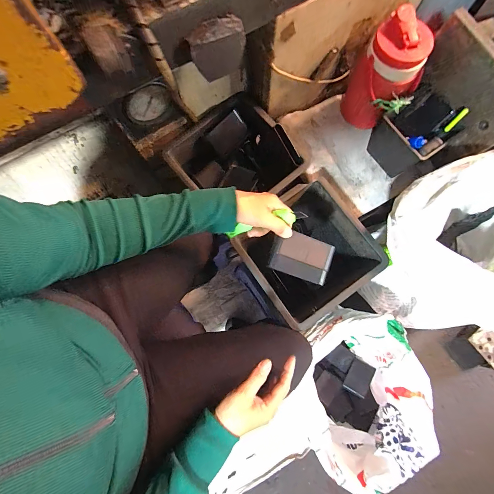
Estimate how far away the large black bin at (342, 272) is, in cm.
64.1
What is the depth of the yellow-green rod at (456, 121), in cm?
54.9
